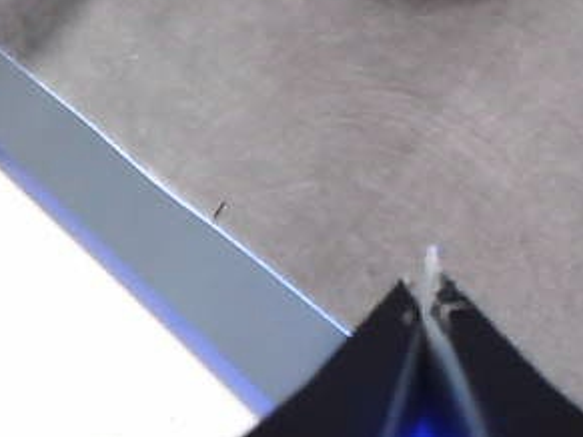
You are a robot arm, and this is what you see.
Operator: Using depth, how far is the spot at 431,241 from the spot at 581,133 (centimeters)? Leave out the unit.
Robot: 8
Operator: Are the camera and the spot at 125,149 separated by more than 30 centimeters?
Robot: Yes
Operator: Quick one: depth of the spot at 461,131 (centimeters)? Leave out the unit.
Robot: 39
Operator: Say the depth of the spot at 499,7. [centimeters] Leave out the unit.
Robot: 39
